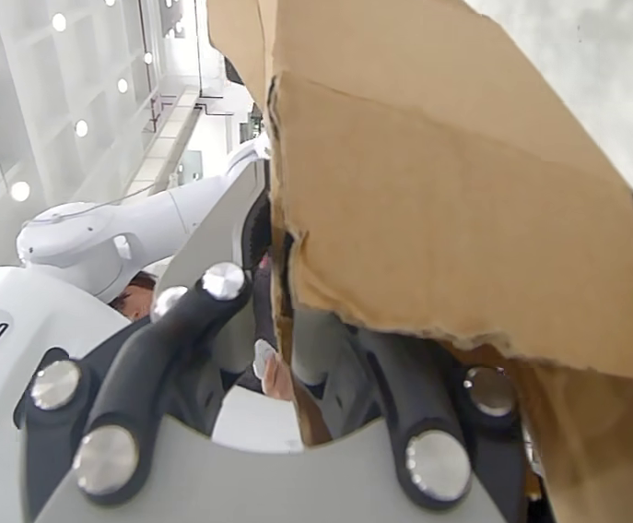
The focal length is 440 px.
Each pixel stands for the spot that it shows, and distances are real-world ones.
est. distance the point at (x=84, y=5) to the point at (x=225, y=339)	743.5 cm
camera-to-point at (x=596, y=66) distance	27.3 cm
the point at (x=143, y=94) behind the point at (x=225, y=339) (depth)	693.4 cm
